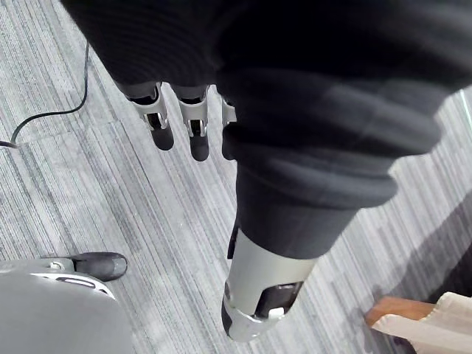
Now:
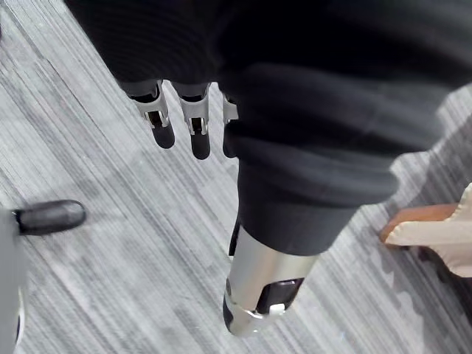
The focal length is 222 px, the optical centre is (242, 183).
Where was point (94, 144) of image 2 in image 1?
[147, 202]
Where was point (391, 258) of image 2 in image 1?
[372, 339]
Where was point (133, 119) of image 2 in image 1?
[185, 186]
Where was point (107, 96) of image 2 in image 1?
[167, 162]
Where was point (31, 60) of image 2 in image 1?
[108, 118]
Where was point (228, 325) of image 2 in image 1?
on the gripper
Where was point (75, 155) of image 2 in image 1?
[129, 211]
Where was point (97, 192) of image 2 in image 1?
[141, 248]
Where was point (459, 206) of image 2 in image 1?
[434, 309]
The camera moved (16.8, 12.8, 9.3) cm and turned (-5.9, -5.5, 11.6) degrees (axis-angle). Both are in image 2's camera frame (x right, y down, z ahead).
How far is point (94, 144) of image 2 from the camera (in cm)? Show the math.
Same point in image 1: (147, 202)
Lens distortion: small
With the camera's turn undone = (147, 202) rotated by (5.9, 5.5, -11.6) degrees = (175, 195)
Disparity in x = 175 - 94 = 81 px
Pixels from centre = 175 - 242 = -67 px
Depth = (focal length × move right - pixels from centre × move ahead) / disparity = (222 × 16.8 - (-67) × 9.3) / 81 = (3729.6 - (-623.1)) / 81 = 4352.7 / 81 = 53.7 cm
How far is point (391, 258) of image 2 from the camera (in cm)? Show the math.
Same point in image 1: (372, 339)
Lens distortion: small
With the camera's turn undone = (372, 339) rotated by (5.9, 5.5, -11.6) degrees = (421, 285)
Disparity in x = 421 - 391 = 30 px
Pixels from centre = 421 - 242 = 179 px
Depth = (focal length × move right - pixels from centre × move ahead) / disparity = (222 × 16.8 - 179 × 9.3) / 30 = (3729.6 - 1664.7) / 30 = 2064.9 / 30 = 68.8 cm
